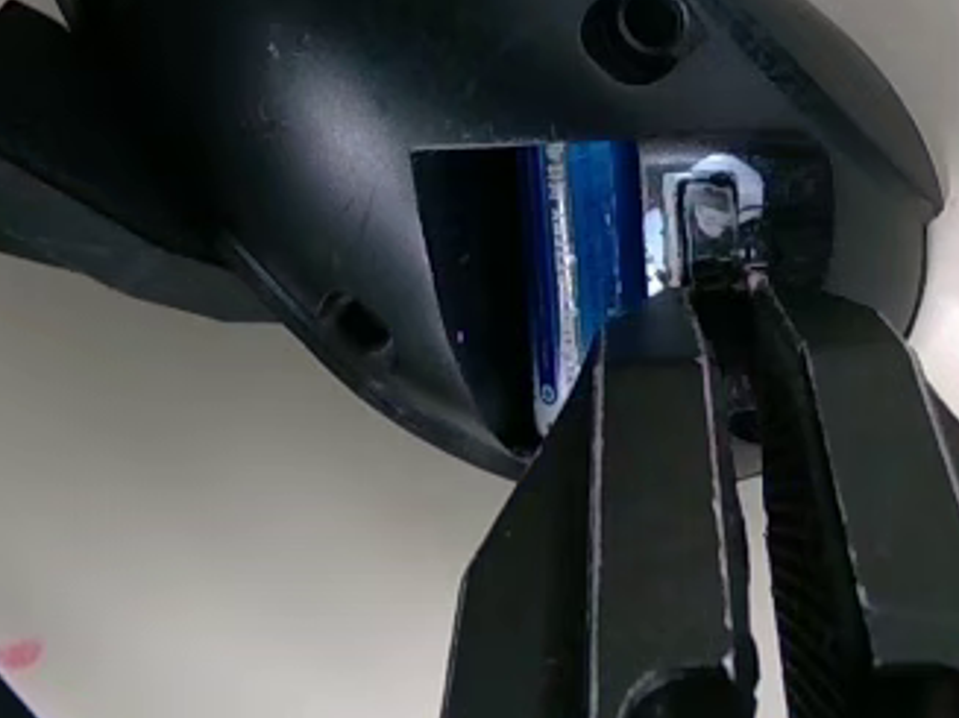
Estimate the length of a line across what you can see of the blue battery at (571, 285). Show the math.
True size ≈ 1.1 cm
Edge pixels: (531, 288), (642, 282)
Size in pixels = √((642 - 531)² + (288 - 282)²) = 111 px
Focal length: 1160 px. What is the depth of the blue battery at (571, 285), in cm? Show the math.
Depth = focal length · true size / size in pixels = 1160 · 1.1 / 111 = 11.5 cm
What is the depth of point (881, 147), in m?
0.10
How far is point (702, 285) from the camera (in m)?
0.10
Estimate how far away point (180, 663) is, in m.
0.16
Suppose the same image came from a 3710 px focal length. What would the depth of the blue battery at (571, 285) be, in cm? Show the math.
Depth = focal length · true size / size in pixels = 3710 · 1.1 / 111 = 36.8 cm
